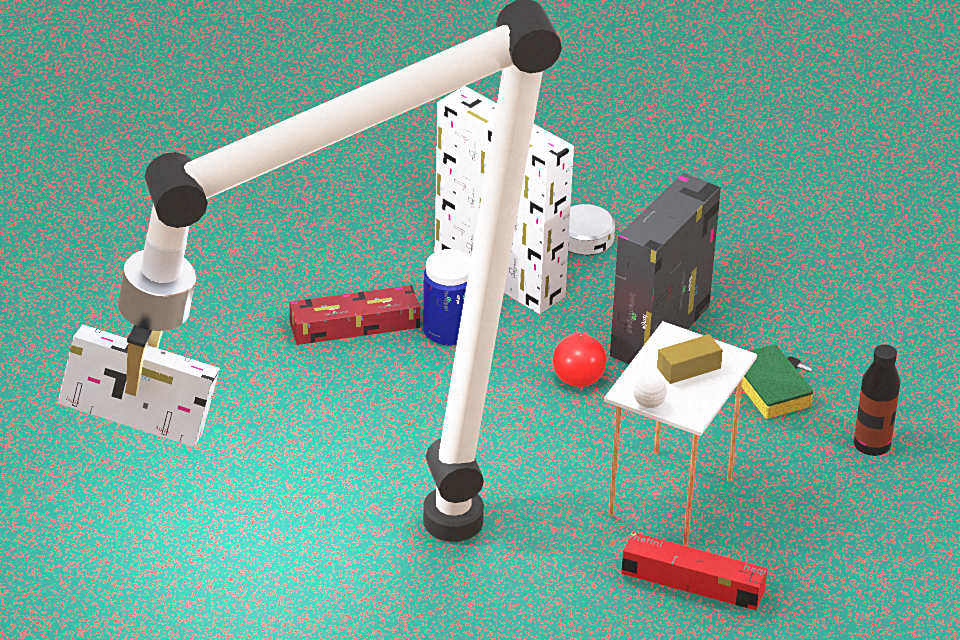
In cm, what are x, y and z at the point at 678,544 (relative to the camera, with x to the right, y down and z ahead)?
(25.4, 28.8, 382.4)

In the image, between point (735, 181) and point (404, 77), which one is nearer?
point (404, 77)

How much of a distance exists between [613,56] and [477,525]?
112.9 centimetres

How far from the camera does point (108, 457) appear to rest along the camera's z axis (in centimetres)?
398.7

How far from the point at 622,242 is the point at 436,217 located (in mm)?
370

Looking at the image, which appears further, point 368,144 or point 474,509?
point 368,144

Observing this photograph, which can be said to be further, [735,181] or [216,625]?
[735,181]

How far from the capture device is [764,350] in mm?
4148

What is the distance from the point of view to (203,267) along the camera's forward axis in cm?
430.6

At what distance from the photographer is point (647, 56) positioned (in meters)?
4.749

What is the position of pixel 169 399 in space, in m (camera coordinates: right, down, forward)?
(-0.373, 0.096, 3.589)

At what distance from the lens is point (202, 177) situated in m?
3.395

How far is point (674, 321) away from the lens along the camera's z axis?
416.8cm

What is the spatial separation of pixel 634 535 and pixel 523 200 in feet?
1.833

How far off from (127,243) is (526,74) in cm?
107.4

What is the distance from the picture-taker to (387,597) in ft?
12.456

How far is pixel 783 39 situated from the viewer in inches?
188.83
